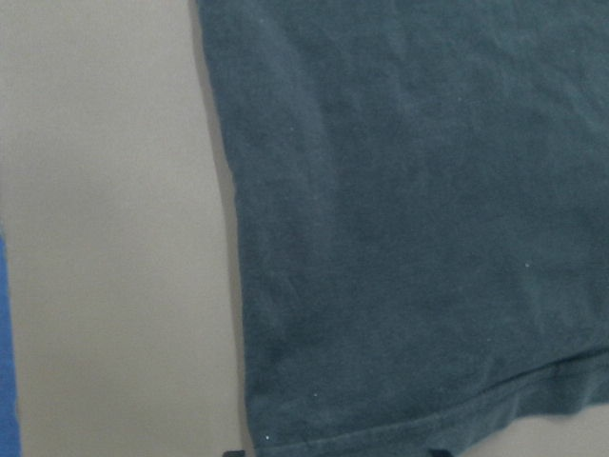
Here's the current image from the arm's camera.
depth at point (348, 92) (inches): 7.5
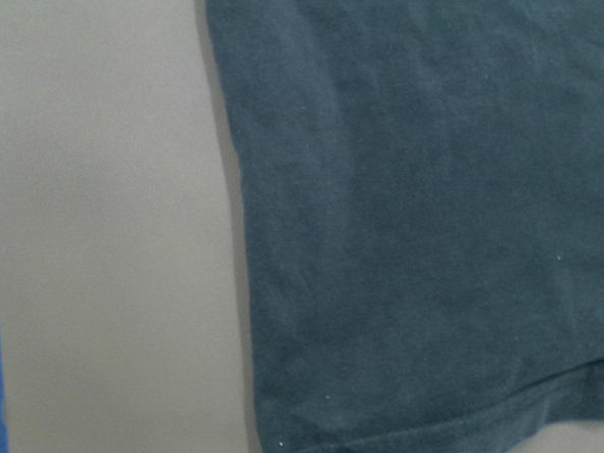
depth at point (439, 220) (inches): 7.1
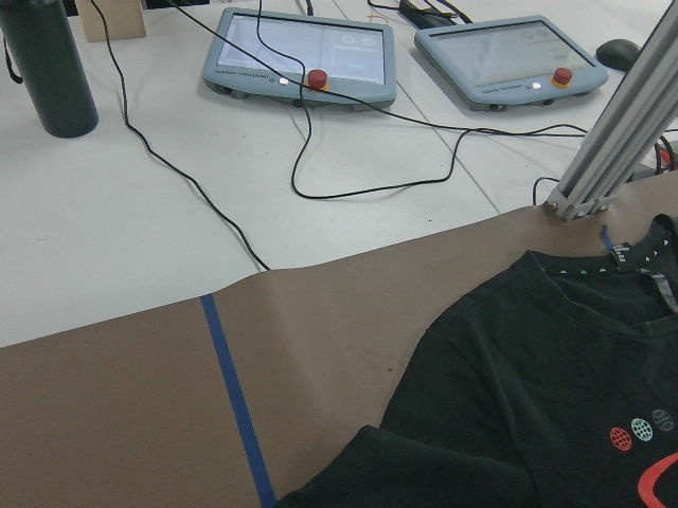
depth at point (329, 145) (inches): 28.2
